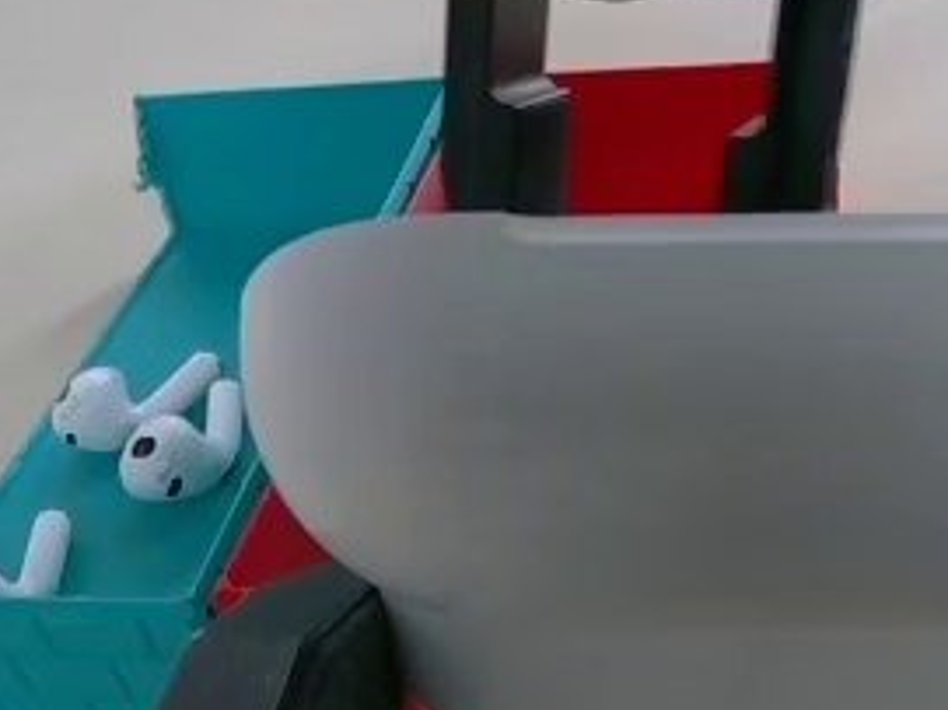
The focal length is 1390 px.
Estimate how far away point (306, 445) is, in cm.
7.6
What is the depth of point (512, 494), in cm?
7.5
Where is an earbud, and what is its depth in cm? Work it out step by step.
Location: (96, 410)
Endpoints: (49, 417), (201, 394)
Size in the image = sqrt((201 - 49)**2 + (417 - 394)**2) = 154 px
Real size ~ 3.1 cm
Distance = focal length * real size / size in the image = 1390 * 3.1 / 154 = 28.0 cm
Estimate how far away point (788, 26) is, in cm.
17.5
